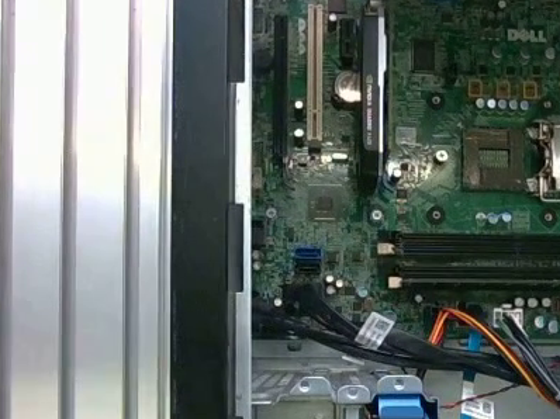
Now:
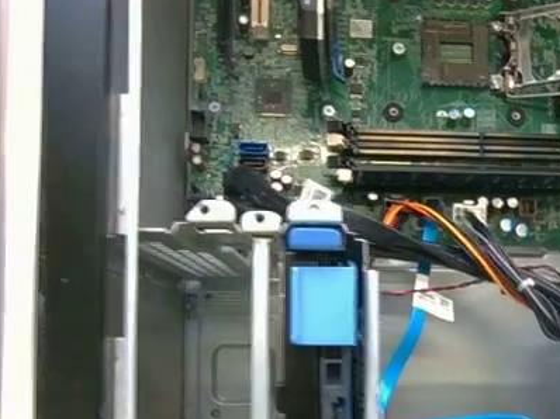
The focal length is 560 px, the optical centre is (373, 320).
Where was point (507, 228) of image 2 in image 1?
[540, 325]
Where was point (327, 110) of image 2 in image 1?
[375, 214]
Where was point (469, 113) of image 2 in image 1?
[506, 217]
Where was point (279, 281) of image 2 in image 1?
out of view
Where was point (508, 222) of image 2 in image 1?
[541, 319]
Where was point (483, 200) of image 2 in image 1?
[519, 301]
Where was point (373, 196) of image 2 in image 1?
[419, 298]
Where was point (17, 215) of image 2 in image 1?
[86, 310]
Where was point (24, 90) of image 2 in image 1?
[90, 192]
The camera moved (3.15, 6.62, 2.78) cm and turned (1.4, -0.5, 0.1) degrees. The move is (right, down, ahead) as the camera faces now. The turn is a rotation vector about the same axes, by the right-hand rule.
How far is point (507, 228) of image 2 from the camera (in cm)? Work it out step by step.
Match in image 1: (540, 325)
Lens distortion: small
Corrected for the turn = (540, 325) rotated by (-1.4, 0.5, -0.1) degrees = (545, 338)
Disparity in y = 338 − 228 = 110 px
Pixels from centre = 338 − 320 = 18 px
Depth = (focal length × move down − pixels from centre × move ahead) / disparity = (560 × 6.62 − 18 × 2.78) / 110 = (3707.2 − 50.04) / 110 = 3657.16 / 110 = 33.2 cm
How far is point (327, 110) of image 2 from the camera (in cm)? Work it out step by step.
Match in image 1: (375, 214)
Lens distortion: small
Corrected for the turn = (375, 214) rotated by (-1.4, 0.5, -0.1) degrees = (380, 228)
Disparity in y = 228 − 110 = 118 px
Pixels from centre = 228 − 320 = -92 px
Depth = (focal length × move down − pixels from centre × move ahead) / disparity = (560 × 6.62 − (-92) × 2.78) / 118 = (3707.2 − (-255.76)) / 118 = 3962.96 / 118 = 33.6 cm
